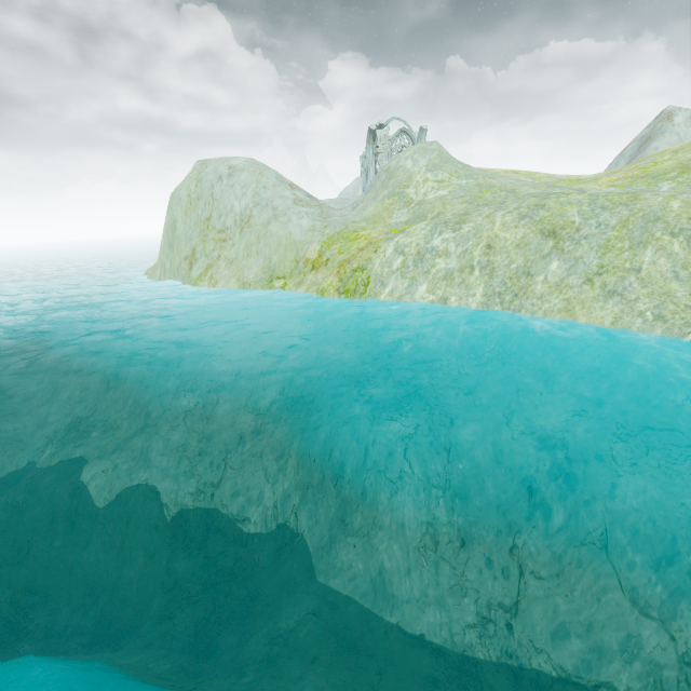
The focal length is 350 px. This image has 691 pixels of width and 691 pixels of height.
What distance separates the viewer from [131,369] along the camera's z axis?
63.6 ft

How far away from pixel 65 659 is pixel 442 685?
745cm

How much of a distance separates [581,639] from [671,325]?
27.0 feet

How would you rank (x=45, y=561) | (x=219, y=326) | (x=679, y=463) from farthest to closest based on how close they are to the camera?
(x=219, y=326) → (x=45, y=561) → (x=679, y=463)

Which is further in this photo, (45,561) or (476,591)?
(45,561)

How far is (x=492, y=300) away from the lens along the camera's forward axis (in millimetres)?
13078

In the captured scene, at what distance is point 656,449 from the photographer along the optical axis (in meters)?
8.05

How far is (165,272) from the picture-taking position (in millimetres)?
26359

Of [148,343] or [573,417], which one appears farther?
[148,343]

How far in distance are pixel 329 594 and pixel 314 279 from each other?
13.9m

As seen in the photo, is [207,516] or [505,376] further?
[207,516]

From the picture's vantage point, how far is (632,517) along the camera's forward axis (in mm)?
7734

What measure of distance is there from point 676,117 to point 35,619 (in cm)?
7675

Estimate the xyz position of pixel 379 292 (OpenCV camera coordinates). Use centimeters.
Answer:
(156, -244, 1580)

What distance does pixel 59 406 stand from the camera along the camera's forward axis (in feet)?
66.4

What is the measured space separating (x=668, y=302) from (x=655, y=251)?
198cm

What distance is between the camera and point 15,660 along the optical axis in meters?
5.84

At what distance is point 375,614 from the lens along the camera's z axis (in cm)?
885

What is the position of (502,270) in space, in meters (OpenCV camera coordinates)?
(6.08, -2.90, 13.37)

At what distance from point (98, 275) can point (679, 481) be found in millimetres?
65655

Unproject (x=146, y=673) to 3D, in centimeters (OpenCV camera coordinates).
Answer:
(-433, 712, 750)

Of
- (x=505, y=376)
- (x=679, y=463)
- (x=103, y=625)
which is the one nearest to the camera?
(x=679, y=463)

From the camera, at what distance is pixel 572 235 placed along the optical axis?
40.8ft
